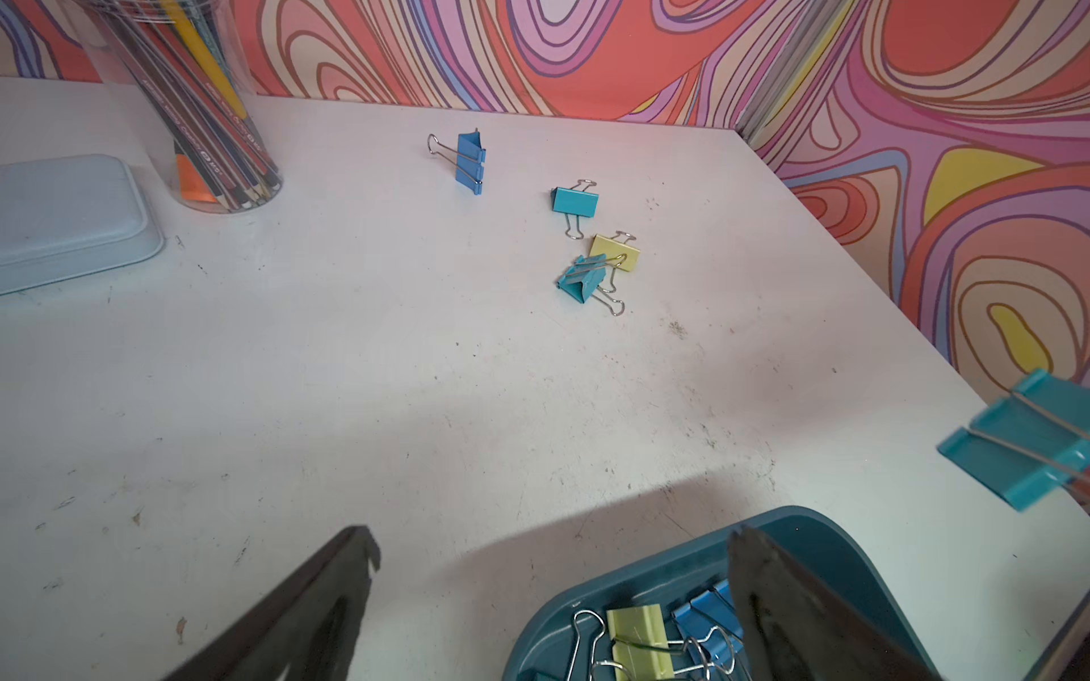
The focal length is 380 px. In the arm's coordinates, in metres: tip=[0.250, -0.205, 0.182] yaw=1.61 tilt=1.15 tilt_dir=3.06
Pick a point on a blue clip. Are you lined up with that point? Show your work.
Blue clip: at (985, 448)
Where the gripper would land if lowered vertically: (470, 607)
Error right in the picture: about 0.206 m
Error up in the picture: about 0.049 m
Picture right, in the arm's axes = (cos(yaw), sin(yaw)) = (cos(1.61), sin(1.61)) = (-0.039, 0.999)
Picture up, in the arm's axes = (-sin(yaw), cos(yaw)) = (-0.999, -0.039)
Move = error right * picture right + error up * picture up = 0.206 * (-0.039, 0.999) + 0.049 * (-0.999, -0.039) = (-0.057, 0.204) m
Target = tip + move = (0.250, -0.205) + (-0.057, 0.204) = (0.193, -0.001) m
Length of the move = sqrt((-0.057)^2 + 0.204^2) = 0.212 m
Lined up (within 0.02 m)? 0.212 >= 0.02, so no
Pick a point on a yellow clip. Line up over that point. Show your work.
Yellow clip: at (611, 247)
Where the gripper would land if lowered vertically: (470, 607)
Error right in the picture: about 0.110 m
Error up in the picture: about 0.301 m
Picture right, in the arm's axes = (cos(yaw), sin(yaw)) = (cos(1.61), sin(1.61)) = (-0.039, 0.999)
Picture up, in the arm's axes = (-sin(yaw), cos(yaw)) = (-0.999, -0.039)
Move = error right * picture right + error up * picture up = 0.110 * (-0.039, 0.999) + 0.301 * (-0.999, -0.039) = (-0.305, 0.098) m
Target = tip + move = (0.250, -0.205) + (-0.305, 0.098) = (-0.055, -0.107) m
Length of the move = sqrt((-0.305)^2 + 0.098^2) = 0.320 m
Lined up before moving (within 0.02 m)? 0.320 >= 0.02, so no
